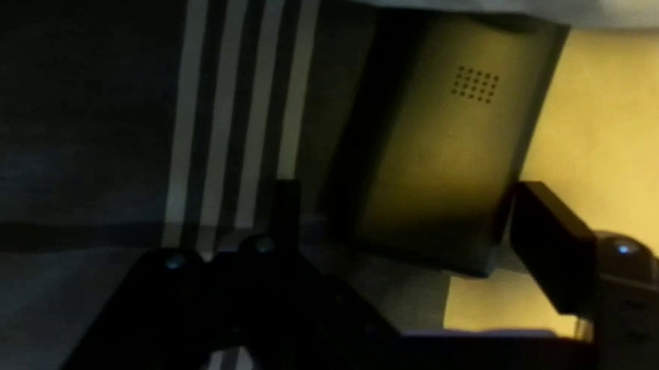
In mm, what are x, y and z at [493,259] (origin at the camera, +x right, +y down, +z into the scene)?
(48, 22, 165)

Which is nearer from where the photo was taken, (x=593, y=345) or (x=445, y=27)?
(x=593, y=345)

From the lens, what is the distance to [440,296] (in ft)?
0.581

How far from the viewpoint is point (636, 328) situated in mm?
92

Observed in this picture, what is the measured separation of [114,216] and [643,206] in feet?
0.540

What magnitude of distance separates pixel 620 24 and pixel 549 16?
0.58 inches

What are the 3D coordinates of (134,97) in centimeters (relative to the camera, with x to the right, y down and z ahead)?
(-5.4, -2.4, 14.8)

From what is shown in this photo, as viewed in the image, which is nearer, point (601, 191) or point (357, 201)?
point (357, 201)

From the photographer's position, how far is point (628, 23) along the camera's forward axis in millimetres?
119

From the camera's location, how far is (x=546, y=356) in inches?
3.72

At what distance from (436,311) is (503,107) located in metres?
0.069

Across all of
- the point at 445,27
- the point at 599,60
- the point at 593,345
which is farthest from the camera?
the point at 599,60

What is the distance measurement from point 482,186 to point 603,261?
42 mm

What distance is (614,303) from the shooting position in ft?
0.322

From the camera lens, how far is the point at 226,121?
0.154 m

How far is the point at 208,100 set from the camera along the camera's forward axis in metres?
0.151

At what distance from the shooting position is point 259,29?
0.148m

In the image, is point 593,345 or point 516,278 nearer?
point 593,345

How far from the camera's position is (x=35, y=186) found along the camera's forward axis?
15.1 centimetres

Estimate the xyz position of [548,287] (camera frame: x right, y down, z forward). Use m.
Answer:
(0.056, 0.026, 0.145)

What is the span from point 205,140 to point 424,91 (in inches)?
2.46

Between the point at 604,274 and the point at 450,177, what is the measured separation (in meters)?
0.053

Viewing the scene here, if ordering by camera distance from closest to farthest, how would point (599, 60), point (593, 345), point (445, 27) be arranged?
point (593, 345)
point (445, 27)
point (599, 60)
